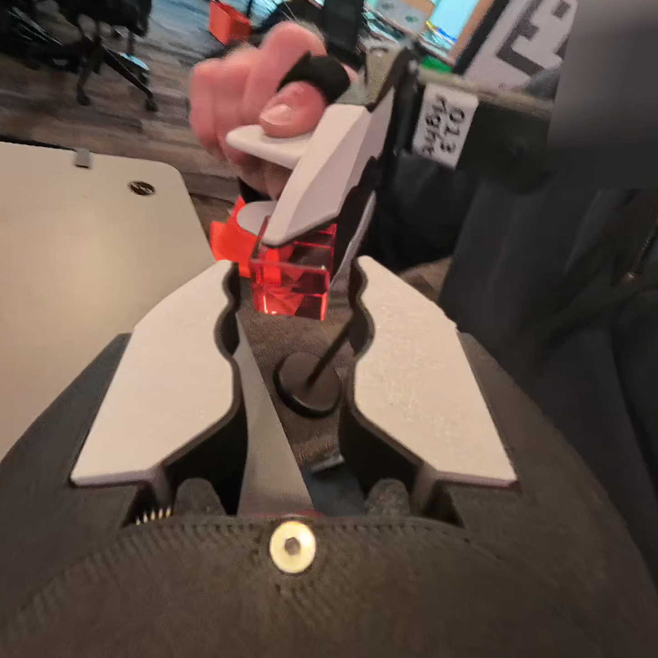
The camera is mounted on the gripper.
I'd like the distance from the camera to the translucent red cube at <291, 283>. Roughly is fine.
about 115 millimetres
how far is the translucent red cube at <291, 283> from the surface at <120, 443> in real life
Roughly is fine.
about 66 millimetres
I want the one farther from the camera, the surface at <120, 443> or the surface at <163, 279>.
the surface at <163, 279>
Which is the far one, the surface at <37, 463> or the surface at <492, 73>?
the surface at <492, 73>
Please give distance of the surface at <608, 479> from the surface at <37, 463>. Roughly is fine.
about 295 millimetres
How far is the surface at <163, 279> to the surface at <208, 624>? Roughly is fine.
about 401 millimetres
